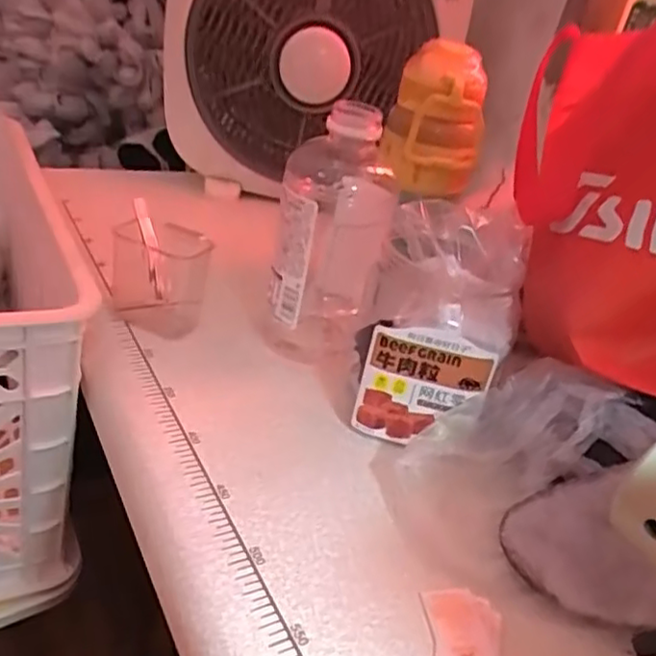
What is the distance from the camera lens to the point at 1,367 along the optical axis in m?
0.44

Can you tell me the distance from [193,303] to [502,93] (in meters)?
0.48

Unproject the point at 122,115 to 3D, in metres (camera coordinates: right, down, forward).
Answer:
(-0.322, -0.332, 1.030)

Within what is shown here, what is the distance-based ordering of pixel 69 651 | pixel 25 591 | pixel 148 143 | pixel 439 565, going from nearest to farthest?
pixel 439 565 → pixel 25 591 → pixel 69 651 → pixel 148 143

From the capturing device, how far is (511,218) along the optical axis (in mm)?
440

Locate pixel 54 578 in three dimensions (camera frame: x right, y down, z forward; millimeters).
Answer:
(-234, 214, 561)

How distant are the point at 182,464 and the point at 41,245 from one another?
475mm

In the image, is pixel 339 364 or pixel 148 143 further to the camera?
pixel 148 143

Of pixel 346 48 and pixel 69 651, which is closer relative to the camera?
pixel 346 48

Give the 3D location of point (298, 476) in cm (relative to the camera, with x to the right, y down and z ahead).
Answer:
(-1.8, 9.3, 41.3)

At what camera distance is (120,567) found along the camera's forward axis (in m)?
0.84

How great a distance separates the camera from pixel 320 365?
0.52m

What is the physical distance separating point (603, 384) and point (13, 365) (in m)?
0.38

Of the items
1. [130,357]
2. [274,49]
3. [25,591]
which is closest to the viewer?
[130,357]

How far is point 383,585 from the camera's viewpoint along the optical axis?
356 millimetres

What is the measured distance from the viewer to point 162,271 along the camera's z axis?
50.6 centimetres

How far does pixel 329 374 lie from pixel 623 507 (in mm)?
288

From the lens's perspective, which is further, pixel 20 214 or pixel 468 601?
pixel 20 214

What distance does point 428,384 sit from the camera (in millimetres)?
428

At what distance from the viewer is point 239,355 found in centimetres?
51.4

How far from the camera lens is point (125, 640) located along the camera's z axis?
0.88 m

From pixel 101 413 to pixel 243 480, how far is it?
0.12m

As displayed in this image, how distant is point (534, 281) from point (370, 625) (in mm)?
353
